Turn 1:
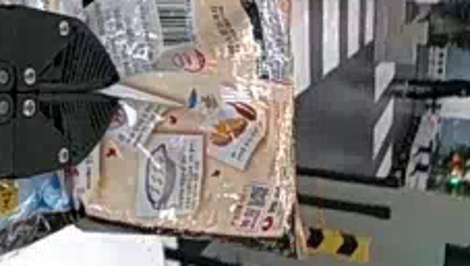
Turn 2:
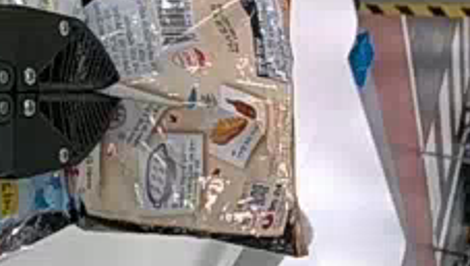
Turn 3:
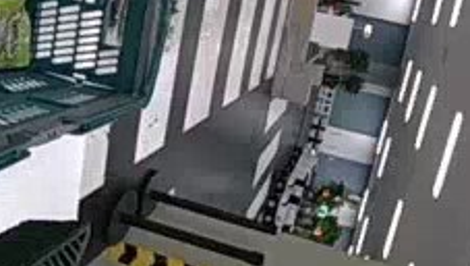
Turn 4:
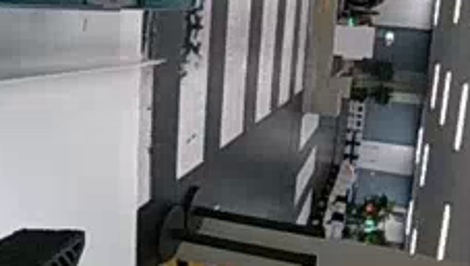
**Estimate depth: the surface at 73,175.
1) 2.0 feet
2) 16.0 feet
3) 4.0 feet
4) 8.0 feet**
1

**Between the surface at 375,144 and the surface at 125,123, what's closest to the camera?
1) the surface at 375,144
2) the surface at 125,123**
2

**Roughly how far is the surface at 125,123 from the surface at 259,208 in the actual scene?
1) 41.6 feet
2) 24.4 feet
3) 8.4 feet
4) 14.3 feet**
4

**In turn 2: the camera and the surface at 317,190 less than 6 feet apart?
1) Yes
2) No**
1

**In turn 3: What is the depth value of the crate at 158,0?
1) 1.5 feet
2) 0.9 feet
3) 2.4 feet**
1

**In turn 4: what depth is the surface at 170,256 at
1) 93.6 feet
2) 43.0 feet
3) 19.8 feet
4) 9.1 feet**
4

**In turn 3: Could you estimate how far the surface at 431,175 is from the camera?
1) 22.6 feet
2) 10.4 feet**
1

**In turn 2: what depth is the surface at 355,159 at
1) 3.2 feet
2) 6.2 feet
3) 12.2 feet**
1

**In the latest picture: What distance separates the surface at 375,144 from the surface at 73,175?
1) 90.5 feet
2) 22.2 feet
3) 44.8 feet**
3

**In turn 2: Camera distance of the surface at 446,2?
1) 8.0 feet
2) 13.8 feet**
1

